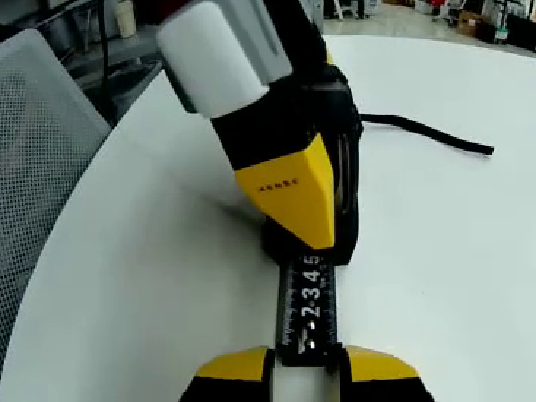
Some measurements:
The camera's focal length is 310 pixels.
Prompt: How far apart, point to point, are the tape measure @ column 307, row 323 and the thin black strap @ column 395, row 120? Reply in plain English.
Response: A straight line from the tape measure @ column 307, row 323 to the thin black strap @ column 395, row 120 would be 19.8 cm long.

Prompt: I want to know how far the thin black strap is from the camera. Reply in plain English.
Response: The distance from the camera to the thin black strap comes out to 25.9 cm.

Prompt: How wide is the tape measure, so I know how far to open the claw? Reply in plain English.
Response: The real-world width of the tape measure is close to 2.5 cm.

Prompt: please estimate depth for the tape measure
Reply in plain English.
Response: The distance from the camera to the tape measure is 12.3 cm.

